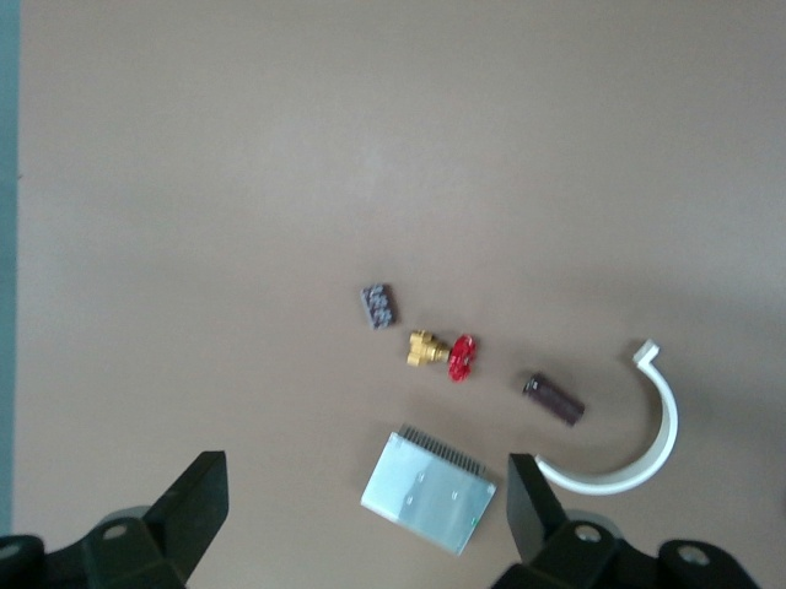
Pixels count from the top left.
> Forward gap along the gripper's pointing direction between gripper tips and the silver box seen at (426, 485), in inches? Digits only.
14.2
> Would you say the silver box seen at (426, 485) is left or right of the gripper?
right
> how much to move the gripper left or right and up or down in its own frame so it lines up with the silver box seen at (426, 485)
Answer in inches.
right by 1.7; down by 7.1
